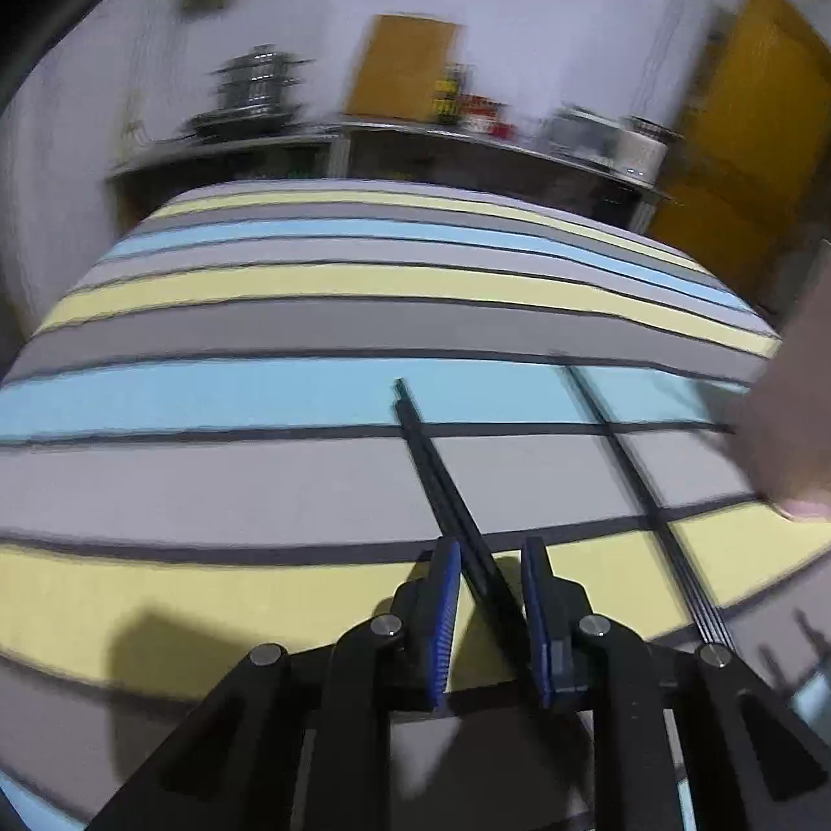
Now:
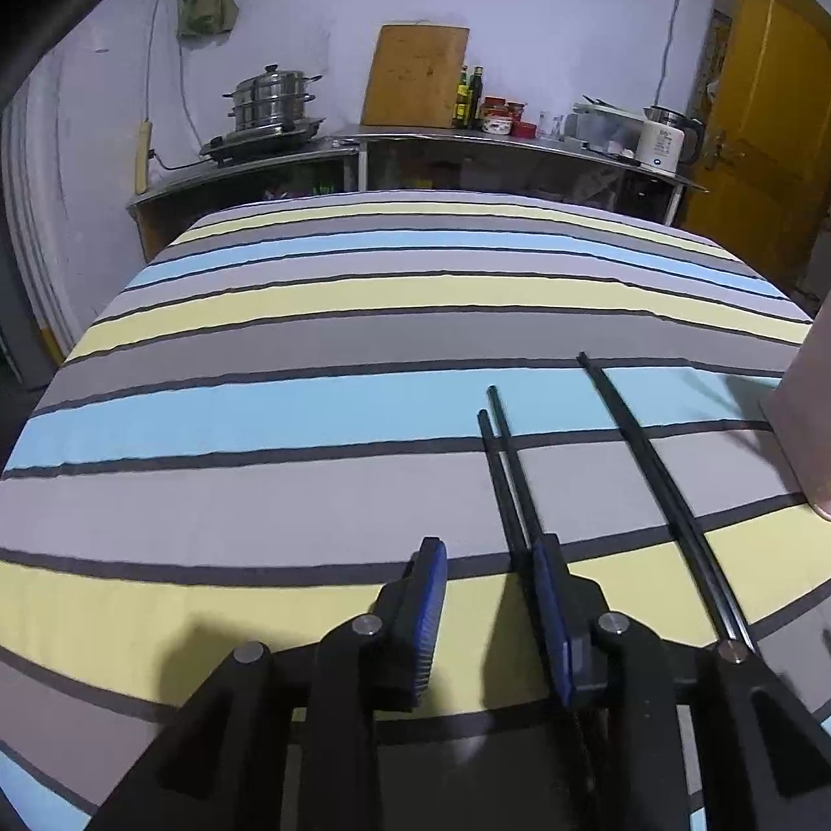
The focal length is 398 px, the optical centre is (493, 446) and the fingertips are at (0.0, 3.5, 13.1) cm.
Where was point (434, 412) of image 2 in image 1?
[418, 398]
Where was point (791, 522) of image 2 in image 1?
[753, 519]
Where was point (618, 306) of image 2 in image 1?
[590, 308]
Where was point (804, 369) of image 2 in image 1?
[771, 379]
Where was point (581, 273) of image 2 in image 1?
[555, 274]
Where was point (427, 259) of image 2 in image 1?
[406, 250]
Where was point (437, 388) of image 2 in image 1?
[420, 375]
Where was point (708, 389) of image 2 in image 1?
[674, 392]
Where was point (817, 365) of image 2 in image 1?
[784, 376]
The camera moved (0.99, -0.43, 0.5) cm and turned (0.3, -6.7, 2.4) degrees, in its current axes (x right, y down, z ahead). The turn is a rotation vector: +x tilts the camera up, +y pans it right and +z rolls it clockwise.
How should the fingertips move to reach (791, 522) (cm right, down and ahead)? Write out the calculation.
In image 1: (753, 519)
Lens distortion: too large to triangulate
Estimated depth ≈ 15.5 cm
Right of the camera ≈ 14.9 cm
Down from the camera ≈ 3.8 cm
Offset = (right, down, depth) − fingertips = (14.9, 3.8, 15.5) − (0.0, 3.5, 13.1) = (14.9, 0.3, 2.4) cm
Is that point where the fingertips would close? no
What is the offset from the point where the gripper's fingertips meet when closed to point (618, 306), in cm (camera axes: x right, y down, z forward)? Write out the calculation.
In image 1: (590, 308)
Lens distortion: too large to triangulate
Estimated depth ≈ 25.9 cm
Right of the camera ≈ 8.8 cm
Down from the camera ≈ -9.9 cm
Offset = (right, down, depth) − fingertips = (8.8, -9.9, 25.9) − (0.0, 3.5, 13.1) = (8.8, -13.4, 12.8) cm
Is that point where the fingertips would close? no
